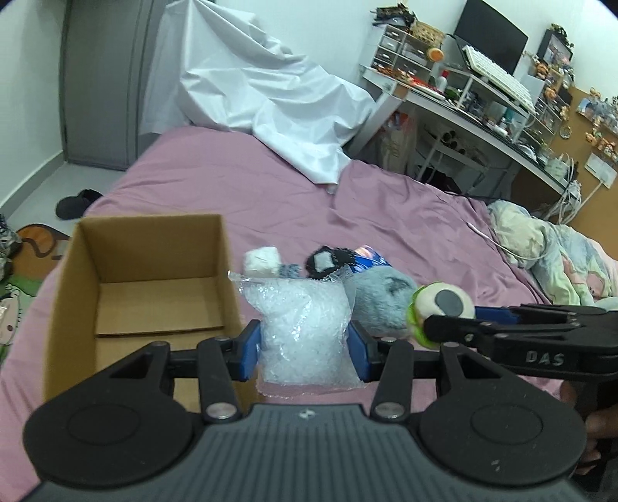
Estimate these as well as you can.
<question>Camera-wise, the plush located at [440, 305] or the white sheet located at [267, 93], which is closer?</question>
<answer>the plush</answer>
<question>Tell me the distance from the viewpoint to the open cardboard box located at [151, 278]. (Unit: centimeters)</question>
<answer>28.8 centimeters</answer>
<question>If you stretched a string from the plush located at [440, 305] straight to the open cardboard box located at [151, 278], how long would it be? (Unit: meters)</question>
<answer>0.288 meters</answer>
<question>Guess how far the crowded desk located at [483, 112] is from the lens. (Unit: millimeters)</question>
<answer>877 millimeters</answer>
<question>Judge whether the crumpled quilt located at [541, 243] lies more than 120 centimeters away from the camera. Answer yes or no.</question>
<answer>no</answer>
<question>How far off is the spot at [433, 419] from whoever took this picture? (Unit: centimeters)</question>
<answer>5.3 centimeters</answer>
